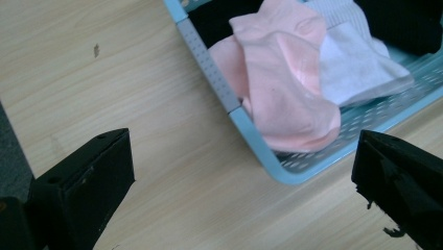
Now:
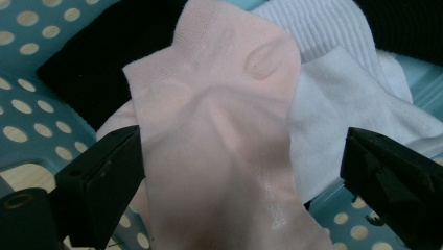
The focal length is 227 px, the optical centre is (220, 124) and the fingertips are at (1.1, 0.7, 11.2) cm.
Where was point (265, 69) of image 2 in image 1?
[307, 29]
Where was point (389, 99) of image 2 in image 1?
[375, 54]
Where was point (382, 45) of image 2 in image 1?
[376, 33]
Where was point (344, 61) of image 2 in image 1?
[349, 28]
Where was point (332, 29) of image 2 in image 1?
[345, 17]
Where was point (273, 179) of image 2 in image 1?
[307, 81]
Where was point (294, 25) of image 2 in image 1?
[323, 13]
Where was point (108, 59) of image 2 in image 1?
[221, 15]
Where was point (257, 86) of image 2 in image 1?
[302, 37]
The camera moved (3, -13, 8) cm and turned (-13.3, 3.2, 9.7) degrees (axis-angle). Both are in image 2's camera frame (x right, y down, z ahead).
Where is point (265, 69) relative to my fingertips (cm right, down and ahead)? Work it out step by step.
Same point in image 1: (307, 29)
Lens distortion: small
With the camera's turn undone = (307, 29) rotated by (13.3, -3.2, -9.7) degrees = (280, -53)
Disparity in y = -53 − 69 = -122 px
Pixels from centre = -53 − 124 = -177 px
Depth = (focal length × move down − pixels from centre × move ahead) / disparity = (227 × (-13) − (-177) × 8) / (-122) = (-2951 − (-1416)) / (-122) = -1535 / (-122) = 12.6 cm
Right of the camera = (x − centre x) × depth / focal length = (265 − 220) × 12.6 / 227 = 2.5 cm
Down from the camera = (y − centre y) × depth / focal length = (69 − 124) × 12.6 / 227 = -3.1 cm
From the fingertips = (right, down, depth) − fingertips = (2.5, -3.1, 12.6) − (1.1, 0.7, 11.2) = (1.4, -3.8, 1.4) cm
Would closing now pinch that exact spot? no
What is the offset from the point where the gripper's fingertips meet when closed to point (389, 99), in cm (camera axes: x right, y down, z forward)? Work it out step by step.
Same point in image 1: (375, 54)
Lens distortion: small
With the camera's turn undone = (375, 54) rotated by (13.3, -3.2, -9.7) degrees = (355, -33)
Disparity in y = -33 − 99 = -132 px
Pixels from centre = -33 − 124 = -157 px
Depth = (focal length × move down − pixels from centre × move ahead) / disparity = (227 × (-13) − (-157) × 8) / (-132) = (-2951 − (-1256)) / (-132) = -1695 / (-132) = 12.8 cm
Right of the camera = (x − centre x) × depth / focal length = (389 − 220) × 12.8 / 227 = 9.5 cm
Down from the camera = (y − centre y) × depth / focal length = (99 − 124) × 12.8 / 227 = -1.4 cm
From the fingertips = (right, down, depth) − fingertips = (9.5, -1.4, 12.8) − (1.1, 0.7, 11.2) = (8.4, -2.1, 1.6) cm
Would closing now pinch that exact spot? no
